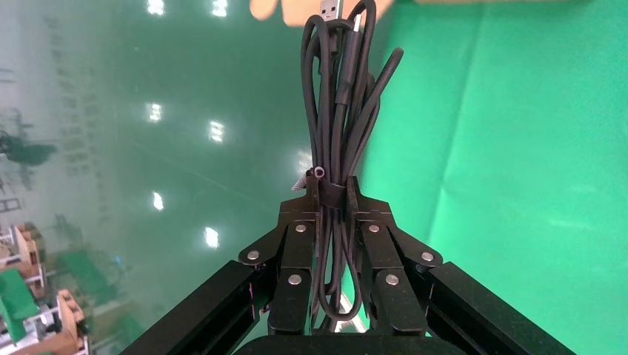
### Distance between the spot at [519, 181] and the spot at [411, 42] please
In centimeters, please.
16.5 cm

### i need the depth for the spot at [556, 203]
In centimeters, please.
27.0 cm.

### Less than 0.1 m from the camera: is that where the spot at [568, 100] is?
No

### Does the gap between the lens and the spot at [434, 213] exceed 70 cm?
No

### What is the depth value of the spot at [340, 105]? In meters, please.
The spot at [340, 105] sits about 0.150 m away.

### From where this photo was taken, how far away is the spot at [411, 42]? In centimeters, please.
That's 31.4 cm.

